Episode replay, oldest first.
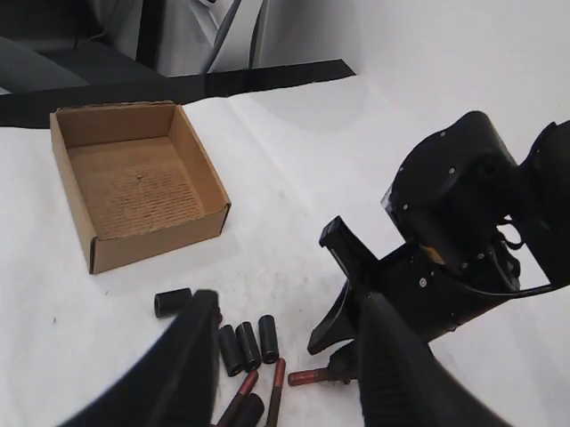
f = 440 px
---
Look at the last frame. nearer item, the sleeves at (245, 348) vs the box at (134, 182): sleeves
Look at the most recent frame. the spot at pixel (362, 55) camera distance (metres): 0.702
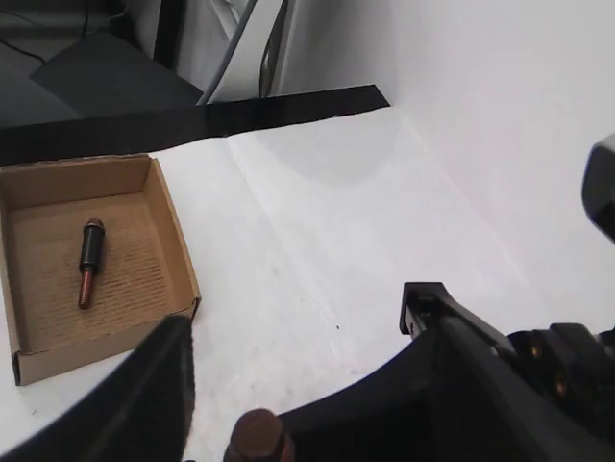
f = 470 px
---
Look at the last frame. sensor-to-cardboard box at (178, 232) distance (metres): 0.384
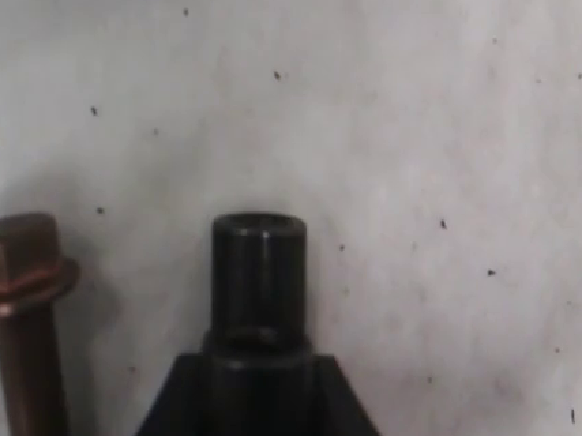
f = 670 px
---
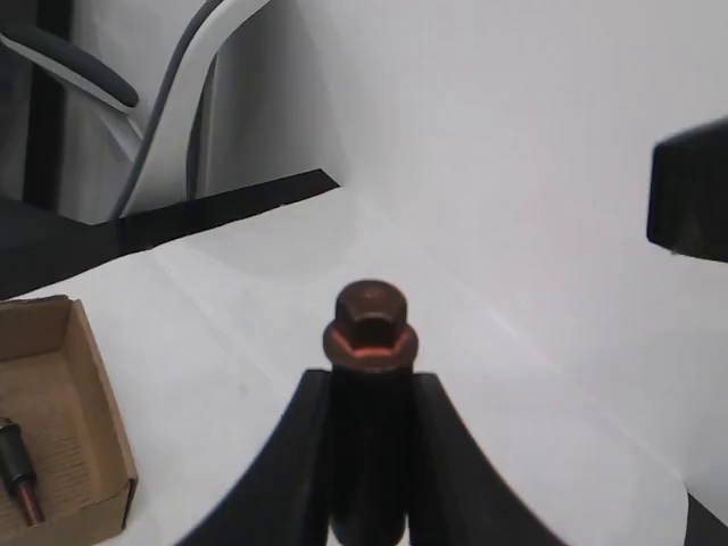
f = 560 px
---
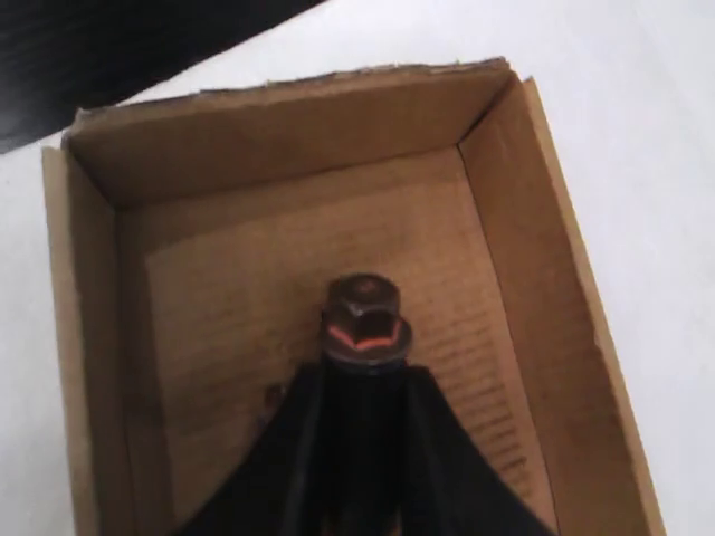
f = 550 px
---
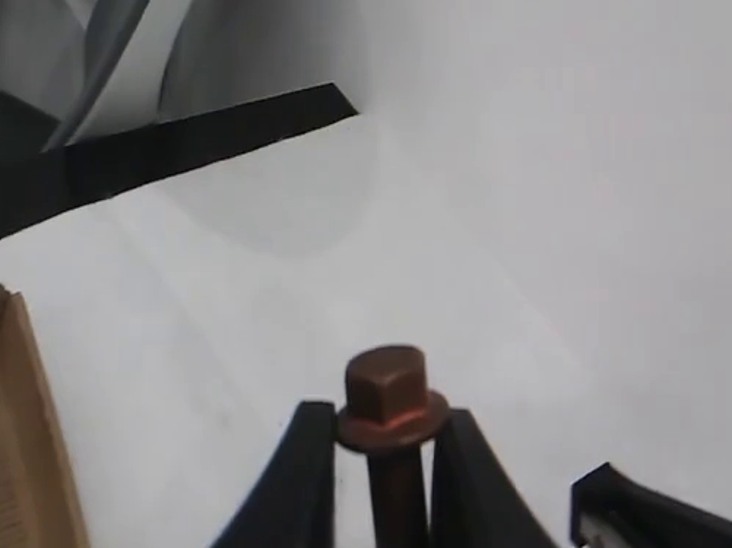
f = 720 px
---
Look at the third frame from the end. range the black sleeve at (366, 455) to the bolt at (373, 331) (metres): 0.023
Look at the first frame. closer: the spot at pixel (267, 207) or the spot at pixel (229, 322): spot at pixel (229, 322)
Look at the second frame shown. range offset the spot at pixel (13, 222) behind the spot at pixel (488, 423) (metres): 0.292
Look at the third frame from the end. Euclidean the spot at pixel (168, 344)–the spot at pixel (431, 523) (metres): 0.368
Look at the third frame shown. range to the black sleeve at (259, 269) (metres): 0.097
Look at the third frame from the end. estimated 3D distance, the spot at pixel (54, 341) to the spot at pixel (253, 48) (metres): 0.512
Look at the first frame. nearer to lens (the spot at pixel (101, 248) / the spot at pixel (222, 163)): spot at pixel (101, 248)
